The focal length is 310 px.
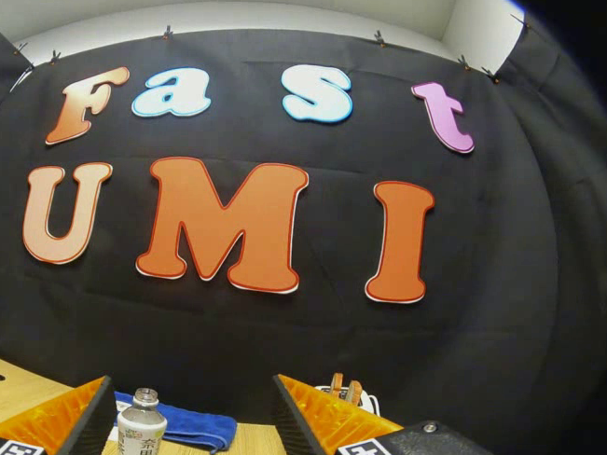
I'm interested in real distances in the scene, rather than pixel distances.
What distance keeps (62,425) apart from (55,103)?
110.5 centimetres

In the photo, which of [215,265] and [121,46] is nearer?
[215,265]

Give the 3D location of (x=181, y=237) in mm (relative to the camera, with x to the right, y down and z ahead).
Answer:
(-248, 22, 574)

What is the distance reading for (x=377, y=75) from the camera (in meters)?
0.779

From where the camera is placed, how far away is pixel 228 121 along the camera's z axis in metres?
0.672

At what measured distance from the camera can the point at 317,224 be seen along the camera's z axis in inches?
24.06

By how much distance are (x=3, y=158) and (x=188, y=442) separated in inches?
42.82

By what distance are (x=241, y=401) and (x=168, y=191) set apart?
1.782ft

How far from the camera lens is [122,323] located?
51.8cm

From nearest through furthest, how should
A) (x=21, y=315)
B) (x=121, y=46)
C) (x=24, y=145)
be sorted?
(x=21, y=315), (x=24, y=145), (x=121, y=46)

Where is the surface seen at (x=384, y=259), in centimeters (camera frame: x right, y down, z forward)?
(17.2, 6.9, 60.3)

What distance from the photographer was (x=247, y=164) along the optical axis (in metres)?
0.636

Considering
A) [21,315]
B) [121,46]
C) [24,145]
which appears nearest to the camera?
[21,315]

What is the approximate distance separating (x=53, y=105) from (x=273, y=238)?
2.935 feet

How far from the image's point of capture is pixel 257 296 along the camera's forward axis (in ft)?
1.855

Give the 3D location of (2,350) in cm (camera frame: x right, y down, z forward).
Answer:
(-77.0, 38.1, 42.4)

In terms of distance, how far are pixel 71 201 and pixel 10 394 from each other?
569 millimetres

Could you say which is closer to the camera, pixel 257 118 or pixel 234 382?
pixel 234 382

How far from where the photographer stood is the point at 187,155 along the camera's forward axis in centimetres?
63.4

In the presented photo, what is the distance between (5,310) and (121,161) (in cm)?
57.2

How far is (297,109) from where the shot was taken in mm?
699

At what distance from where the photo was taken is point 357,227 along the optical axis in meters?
0.619
